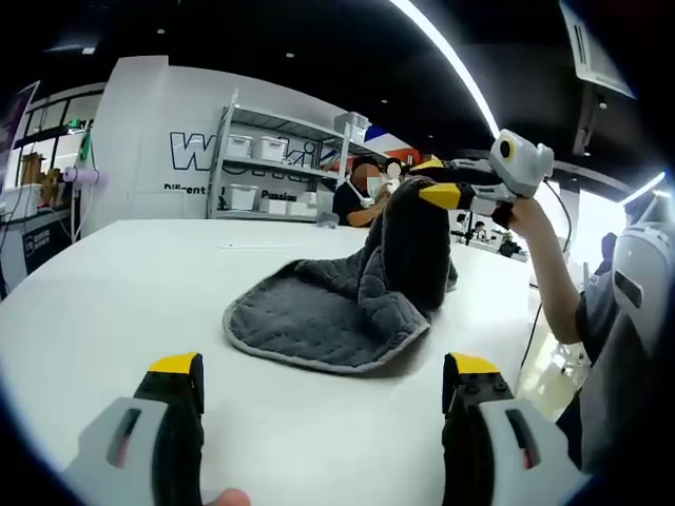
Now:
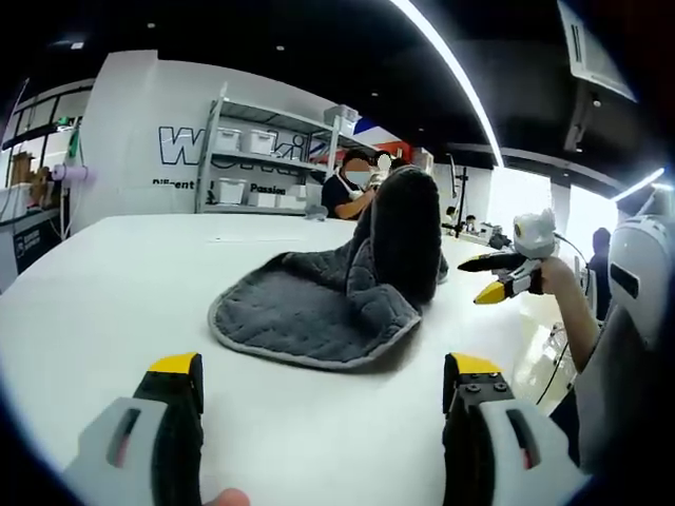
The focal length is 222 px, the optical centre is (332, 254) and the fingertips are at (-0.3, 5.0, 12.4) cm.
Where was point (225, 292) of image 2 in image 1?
[239, 298]
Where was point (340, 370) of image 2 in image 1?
[350, 374]
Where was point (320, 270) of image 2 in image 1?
[331, 277]
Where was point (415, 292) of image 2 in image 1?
[424, 299]
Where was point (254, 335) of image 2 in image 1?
[267, 340]
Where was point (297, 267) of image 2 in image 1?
[310, 274]
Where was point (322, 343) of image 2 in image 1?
[333, 348]
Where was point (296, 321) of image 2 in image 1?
[309, 327]
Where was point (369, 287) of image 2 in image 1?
[380, 294]
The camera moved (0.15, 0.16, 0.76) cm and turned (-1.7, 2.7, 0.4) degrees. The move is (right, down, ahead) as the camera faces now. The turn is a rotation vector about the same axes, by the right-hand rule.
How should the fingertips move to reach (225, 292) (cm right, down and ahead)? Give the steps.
Match in image 1: (239, 298)
Lens distortion: small
With the camera's turn undone = (239, 298) rotated by (1.7, -2.7, -0.4) degrees = (227, 293)
Parallax in x = 227 − 225 = 2 px, too small to triangulate
Estimated depth ≈ 20.8 cm
Right of the camera ≈ -11.0 cm
Down from the camera ≈ 3.9 cm
From the fingertips = (right, down, depth) − fingertips = (-11.0, 3.9, 20.8) − (-0.3, 5.0, 12.4) = (-10.7, -1.1, 8.4) cm
Between the fingers? no
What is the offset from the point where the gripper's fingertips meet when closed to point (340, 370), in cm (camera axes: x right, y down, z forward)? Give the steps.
Match in image 1: (350, 374)
Lens distortion: too large to triangulate
Estimated depth ≈ 15.9 cm
Right of the camera ≈ 0.6 cm
Down from the camera ≈ 9.2 cm
From the fingertips = (right, down, depth) − fingertips = (0.6, 9.2, 15.9) − (-0.3, 5.0, 12.4) = (0.9, 4.2, 3.5) cm
Between the fingers? no
